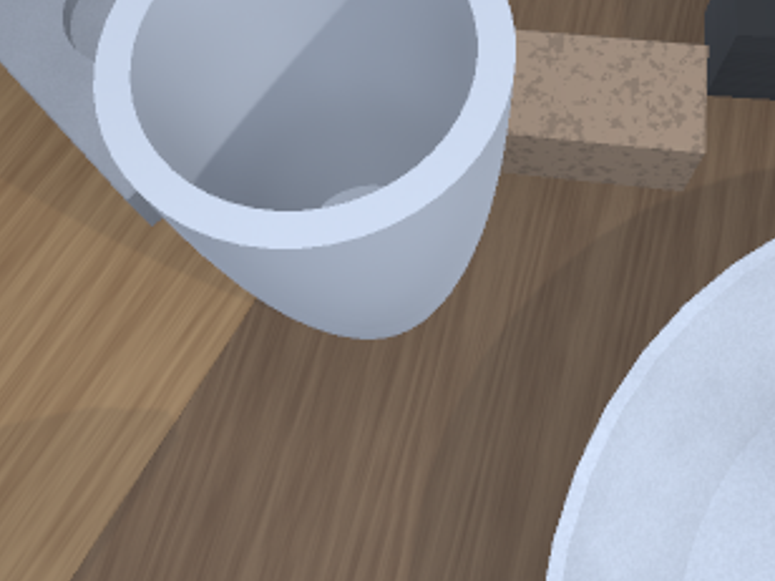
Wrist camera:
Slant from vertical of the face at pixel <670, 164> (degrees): 0°
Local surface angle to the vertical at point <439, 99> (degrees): 5°
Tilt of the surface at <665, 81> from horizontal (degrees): 0°
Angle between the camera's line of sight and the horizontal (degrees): 71°
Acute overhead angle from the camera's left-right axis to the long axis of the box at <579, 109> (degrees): 9°
